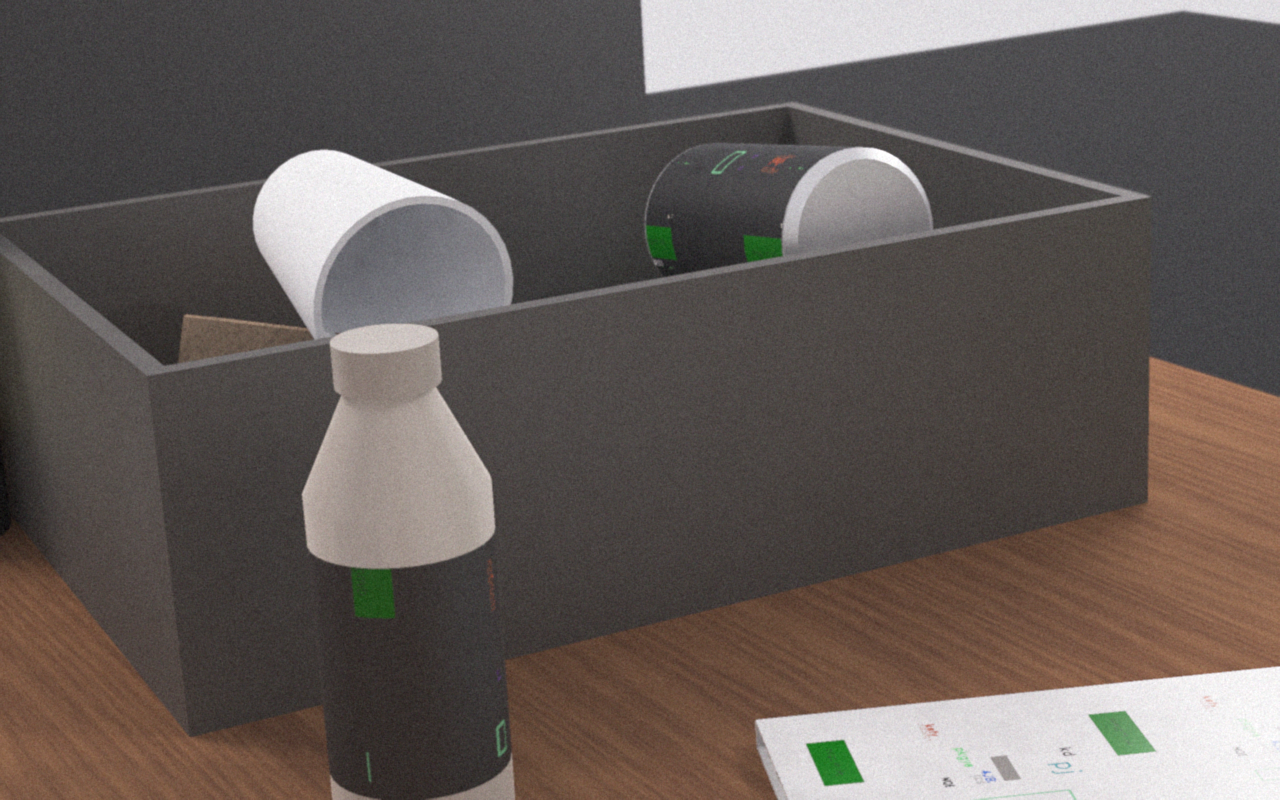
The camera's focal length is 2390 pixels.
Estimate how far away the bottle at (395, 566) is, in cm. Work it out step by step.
True span: about 5.2 cm
Endpoints: (310, 573), (497, 558)
Span in pixels = sqrt((497 - 310)^2 + (573 - 558)^2) = 188 px
Distance from the camera = focal length * true span / span in pixels = 2390 * 5.2 / 188 = 66.1 cm
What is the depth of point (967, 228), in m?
0.851
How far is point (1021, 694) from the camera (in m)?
0.736
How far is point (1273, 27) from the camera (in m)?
6.610
